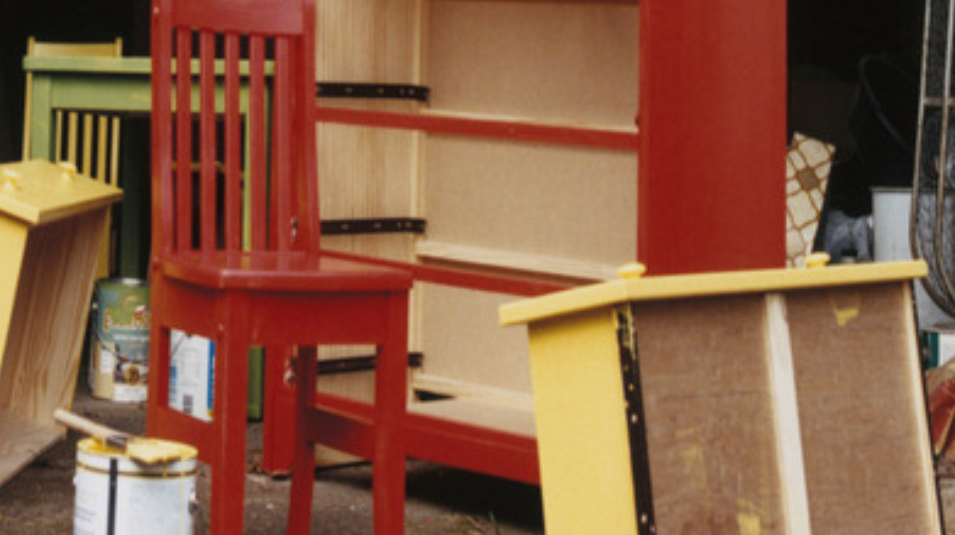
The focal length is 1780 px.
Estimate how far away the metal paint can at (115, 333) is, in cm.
546.9
